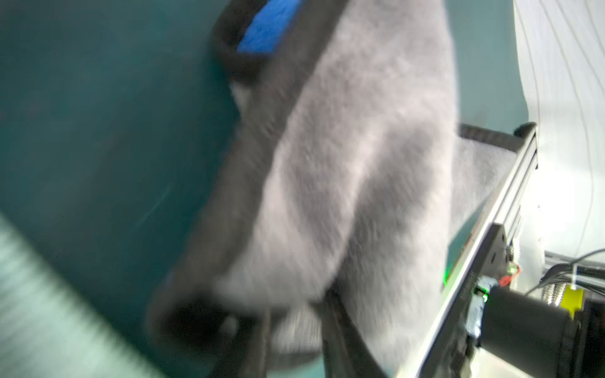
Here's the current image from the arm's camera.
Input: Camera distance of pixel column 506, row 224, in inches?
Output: Looks like 11.1 in.
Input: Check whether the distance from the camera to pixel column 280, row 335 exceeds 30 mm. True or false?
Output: true
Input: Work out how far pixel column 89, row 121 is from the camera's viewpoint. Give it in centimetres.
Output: 6.2 cm.
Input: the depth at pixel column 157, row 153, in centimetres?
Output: 7.2 cm or so.
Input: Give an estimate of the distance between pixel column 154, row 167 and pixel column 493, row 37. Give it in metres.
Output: Close to 0.325 m.
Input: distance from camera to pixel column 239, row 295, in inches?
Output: Looks like 2.9 in.
